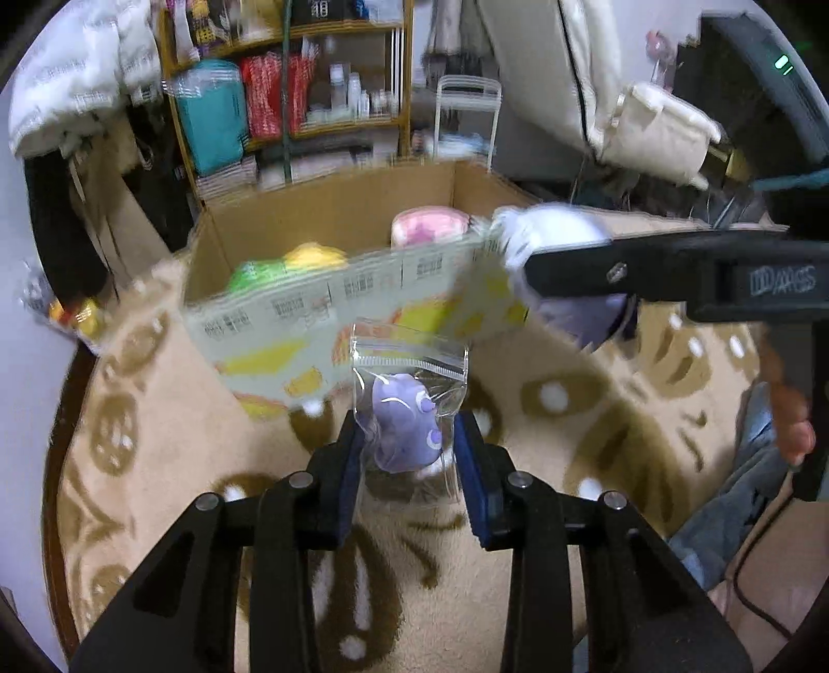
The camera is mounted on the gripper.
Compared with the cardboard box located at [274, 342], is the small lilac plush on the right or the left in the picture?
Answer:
Right.
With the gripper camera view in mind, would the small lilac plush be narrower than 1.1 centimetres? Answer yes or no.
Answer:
No.
